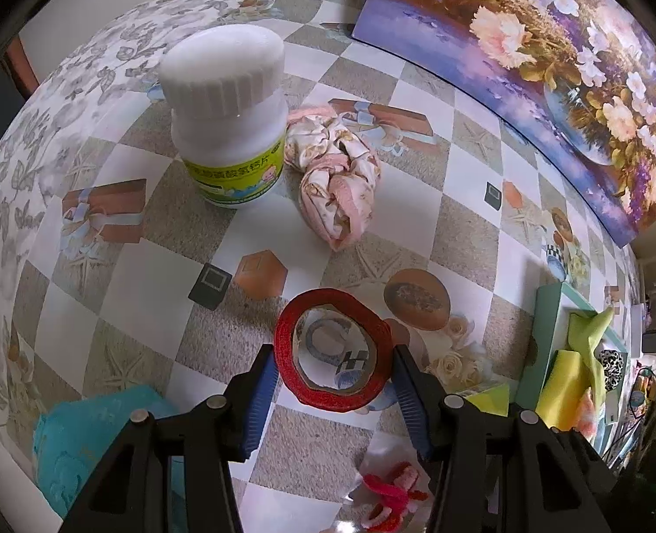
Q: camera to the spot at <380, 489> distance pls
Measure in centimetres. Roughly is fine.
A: It's about 12 centimetres away.
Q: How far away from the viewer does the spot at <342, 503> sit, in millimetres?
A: 128 millimetres.
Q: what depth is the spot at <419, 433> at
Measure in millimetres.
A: I'd say 68 millimetres.
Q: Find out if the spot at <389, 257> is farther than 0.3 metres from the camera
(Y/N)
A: N
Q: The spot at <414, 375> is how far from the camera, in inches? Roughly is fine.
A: Maybe 3 inches.
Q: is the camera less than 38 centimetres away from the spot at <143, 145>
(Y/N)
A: Y
